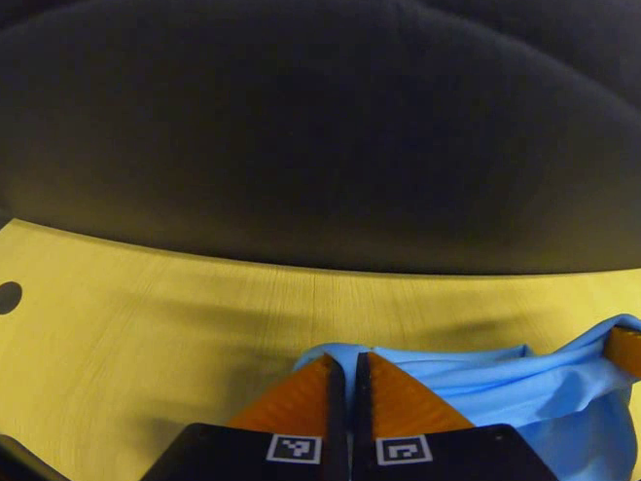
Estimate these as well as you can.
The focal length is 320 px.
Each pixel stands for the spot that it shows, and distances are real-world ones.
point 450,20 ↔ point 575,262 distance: 0.306 m
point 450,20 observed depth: 0.092 m
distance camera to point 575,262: 0.256 m
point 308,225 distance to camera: 0.211 m
